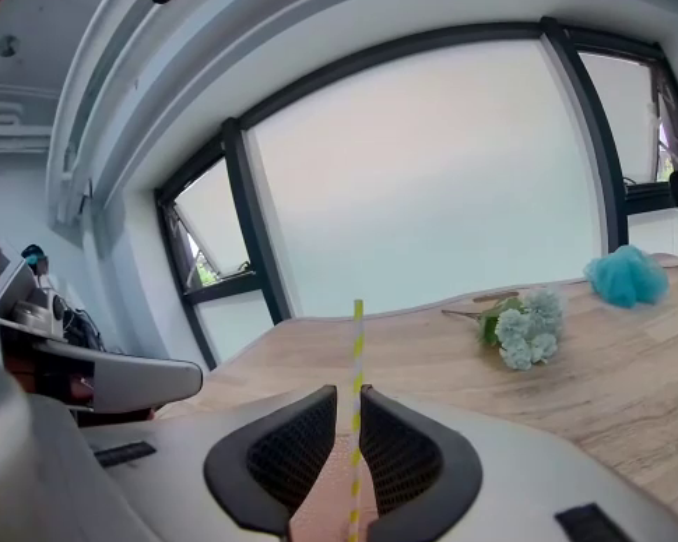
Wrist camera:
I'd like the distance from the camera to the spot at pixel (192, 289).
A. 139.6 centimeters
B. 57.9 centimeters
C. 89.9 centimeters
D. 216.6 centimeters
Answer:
A
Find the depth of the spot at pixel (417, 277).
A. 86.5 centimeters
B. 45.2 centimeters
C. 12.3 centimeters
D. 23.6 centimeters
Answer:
A
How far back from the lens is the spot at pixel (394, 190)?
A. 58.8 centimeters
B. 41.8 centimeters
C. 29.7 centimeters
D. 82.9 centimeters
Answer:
D
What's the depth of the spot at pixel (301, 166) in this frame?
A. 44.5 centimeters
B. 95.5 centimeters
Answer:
B
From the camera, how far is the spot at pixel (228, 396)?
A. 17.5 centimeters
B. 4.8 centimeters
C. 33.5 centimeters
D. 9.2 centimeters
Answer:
C
